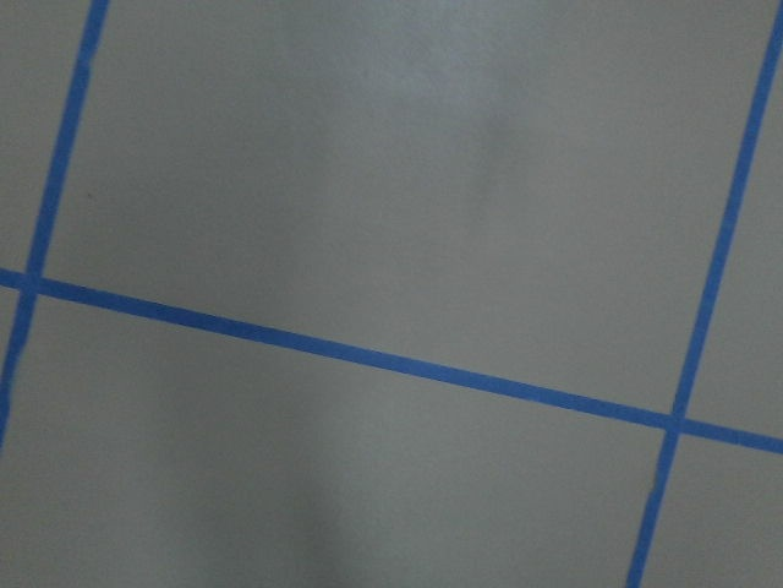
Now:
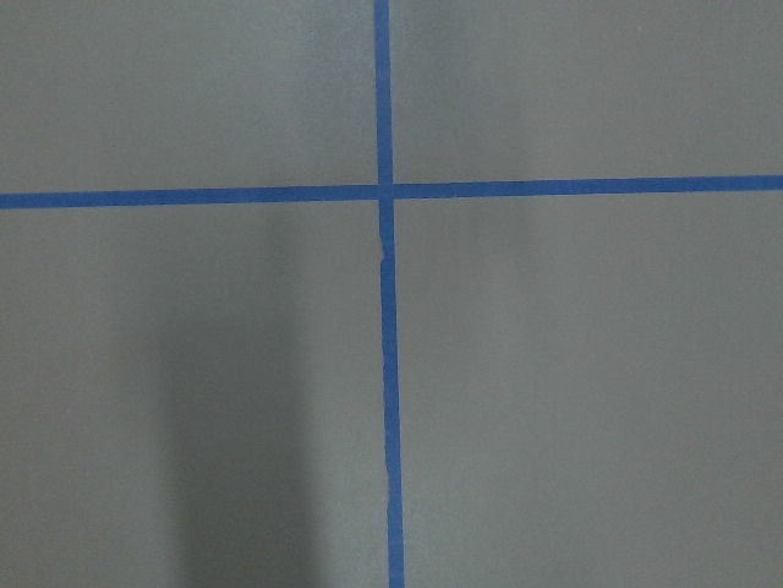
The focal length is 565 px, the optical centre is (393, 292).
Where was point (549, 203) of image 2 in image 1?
out of view
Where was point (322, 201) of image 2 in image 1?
[610, 417]
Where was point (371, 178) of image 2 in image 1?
[664, 406]
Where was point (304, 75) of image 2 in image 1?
[628, 284]
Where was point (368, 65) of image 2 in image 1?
[694, 291]
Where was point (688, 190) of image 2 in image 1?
out of view
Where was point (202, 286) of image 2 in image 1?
[470, 474]
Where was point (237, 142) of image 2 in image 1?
[544, 337]
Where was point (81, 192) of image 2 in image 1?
[373, 350]
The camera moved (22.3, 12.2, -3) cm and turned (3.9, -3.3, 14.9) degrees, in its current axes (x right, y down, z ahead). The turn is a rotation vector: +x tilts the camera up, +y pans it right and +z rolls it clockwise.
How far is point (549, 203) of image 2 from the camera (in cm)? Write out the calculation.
Same point in image 1: out of view, so can't triangulate
Depth ≈ 37.8 cm
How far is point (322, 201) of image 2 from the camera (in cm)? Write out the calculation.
Same point in image 1: (610, 417)
Lens distortion: small
Corrected for the turn = (610, 417) rotated by (-3.9, 3.3, -14.9) degrees = (683, 394)
Disparity in x = 683 − 322 = 361 px
Pixels from centre = 683 − 393 = 290 px
Depth = (focal length × move right − pixels from centre × move ahead) / disparity = (565 × 22.3 − 290 × (-3)) / 361 = (12599.5 − (-870)) / 361 = 13469.5 / 361 = 37.3 cm
